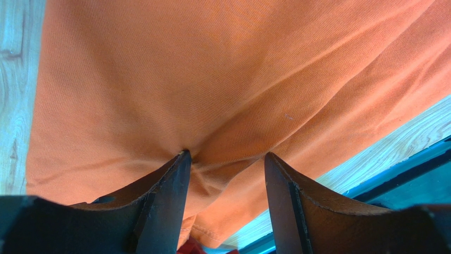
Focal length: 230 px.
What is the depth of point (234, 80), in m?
0.12
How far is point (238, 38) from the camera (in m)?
0.10
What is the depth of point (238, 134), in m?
0.14
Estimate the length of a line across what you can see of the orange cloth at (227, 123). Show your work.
Real span ≈ 22.2 cm
Edges: (32, 123), (403, 123)
Span in pixels = 403 - 32 = 371 px
